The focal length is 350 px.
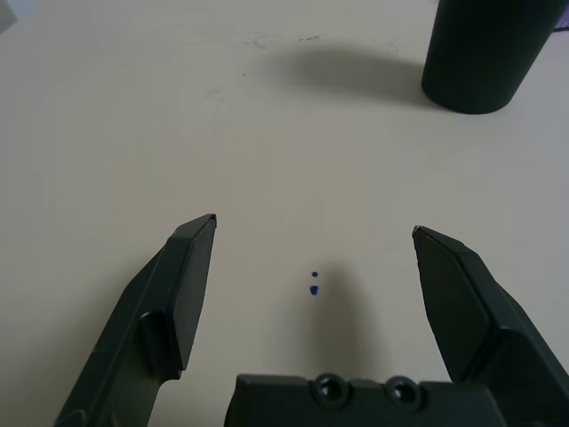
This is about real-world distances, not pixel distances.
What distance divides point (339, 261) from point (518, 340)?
0.272 ft

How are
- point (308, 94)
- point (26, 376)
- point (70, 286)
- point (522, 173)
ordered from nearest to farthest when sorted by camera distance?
point (26, 376)
point (70, 286)
point (522, 173)
point (308, 94)

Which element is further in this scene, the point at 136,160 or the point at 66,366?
the point at 136,160

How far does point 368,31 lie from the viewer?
11.82 inches

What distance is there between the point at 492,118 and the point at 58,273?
9.91 inches

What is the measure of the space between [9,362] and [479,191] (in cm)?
21.6

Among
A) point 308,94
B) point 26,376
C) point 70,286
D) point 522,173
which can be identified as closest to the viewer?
point 26,376

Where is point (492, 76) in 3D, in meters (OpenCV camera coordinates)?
(0.125, -0.083, 0.207)

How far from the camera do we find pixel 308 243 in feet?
0.521

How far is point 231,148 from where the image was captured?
20.5 centimetres

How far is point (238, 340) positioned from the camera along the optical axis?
13.1 centimetres

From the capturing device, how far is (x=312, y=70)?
25.9 centimetres

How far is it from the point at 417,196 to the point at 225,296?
10.6cm

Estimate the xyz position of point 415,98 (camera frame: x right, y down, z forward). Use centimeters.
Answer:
(8.7, -7.8, 23.2)

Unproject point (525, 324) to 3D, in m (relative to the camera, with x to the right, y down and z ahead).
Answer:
(0.053, 0.024, 0.076)

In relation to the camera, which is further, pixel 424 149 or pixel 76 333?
pixel 424 149

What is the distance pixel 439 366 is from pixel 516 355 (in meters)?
0.054

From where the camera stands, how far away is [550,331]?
12.9cm

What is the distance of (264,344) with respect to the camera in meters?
0.130

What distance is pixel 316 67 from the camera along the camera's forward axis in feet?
0.862

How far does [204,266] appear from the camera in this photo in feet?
0.369

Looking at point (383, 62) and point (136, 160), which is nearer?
point (136, 160)

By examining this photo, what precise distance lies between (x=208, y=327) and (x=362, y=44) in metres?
0.255
